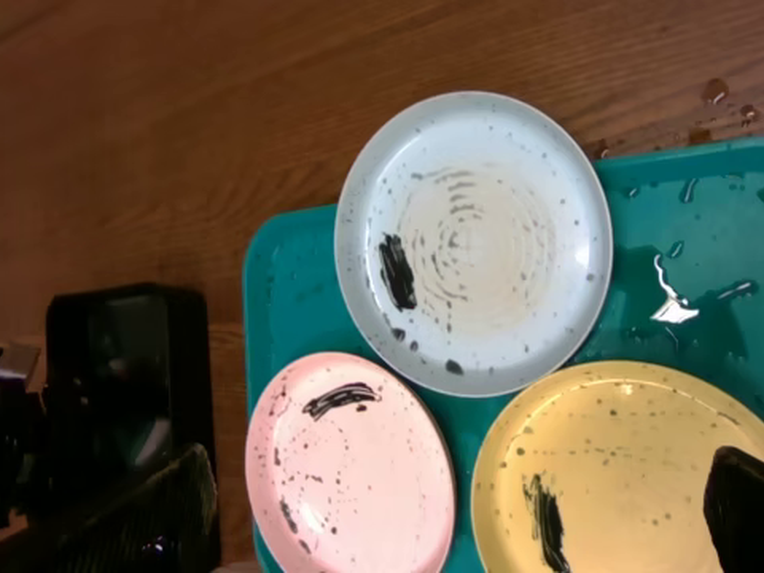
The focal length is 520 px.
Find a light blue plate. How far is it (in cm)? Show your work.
Position in the image: (476, 239)
Edges: (473, 91), (473, 397)
Size in pixels = 397 - 91 = 306 px
True size ~ 18.7 cm
Distance from the camera = focal length * true size / size in pixels = 520 * 18.7 / 306 = 31.8 cm
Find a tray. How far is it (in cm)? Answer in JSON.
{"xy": [748, 320], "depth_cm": 27.5}
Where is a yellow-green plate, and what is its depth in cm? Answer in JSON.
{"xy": [637, 468], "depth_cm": 29.5}
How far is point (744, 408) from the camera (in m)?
0.26
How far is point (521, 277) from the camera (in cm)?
32.0
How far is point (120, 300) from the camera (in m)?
0.51
